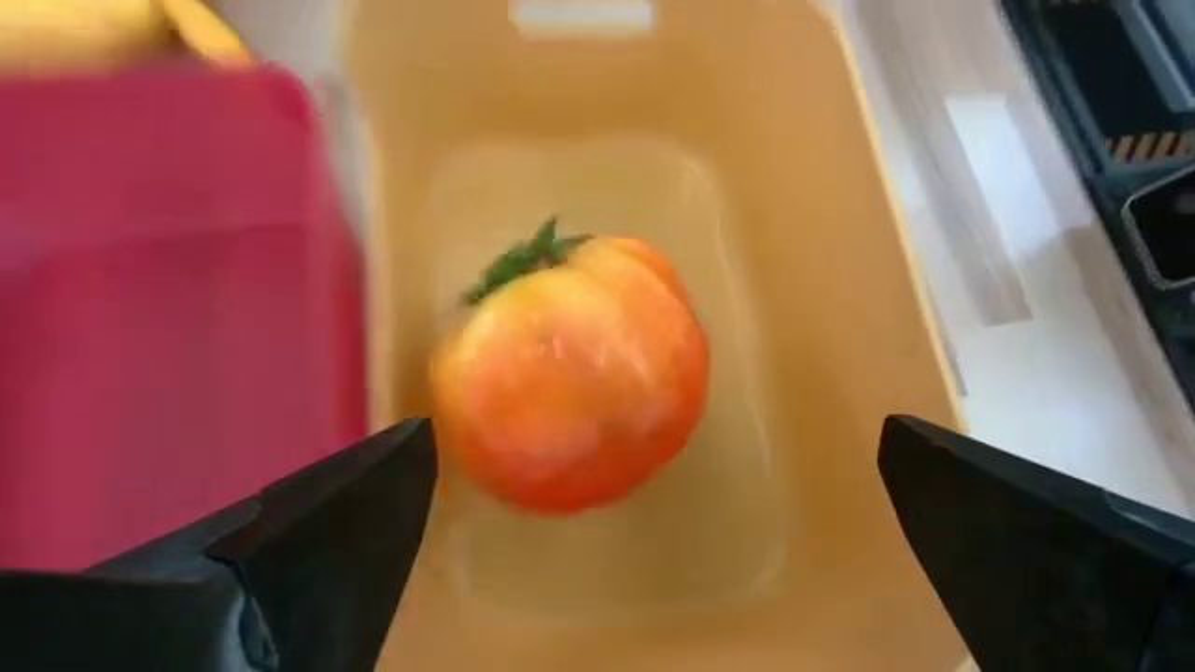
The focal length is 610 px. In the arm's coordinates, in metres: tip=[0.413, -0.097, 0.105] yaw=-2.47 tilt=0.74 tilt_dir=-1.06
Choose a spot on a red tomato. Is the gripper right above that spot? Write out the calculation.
Red tomato: pixel (570, 372)
Spot straight below the gripper: (620, 483)
Gap right in the picture ≈ -0.014 m
Gap up in the picture ≈ 0.023 m
Picture right, in the arm's axes = (cos(yaw), sin(yaw)) = (cos(-2.47), sin(-2.47)) = (-0.783, -0.622)
Picture up, in the arm's axes = (-sin(yaw), cos(yaw)) = (0.622, -0.783)
Move = gap right × picture right + gap up × picture up = -0.014 × (-0.783, -0.622) + 0.023 × (0.622, -0.783) = (0.025, -0.009) m
New position = tip + move = (0.413, -0.097) + (0.025, -0.009) = (0.438, -0.106) m
Distance to move = √(0.025² + (-0.009)²) = 0.027 m
Lined up (within 0.02 m)? 0.027 ≥ 0.02, so no
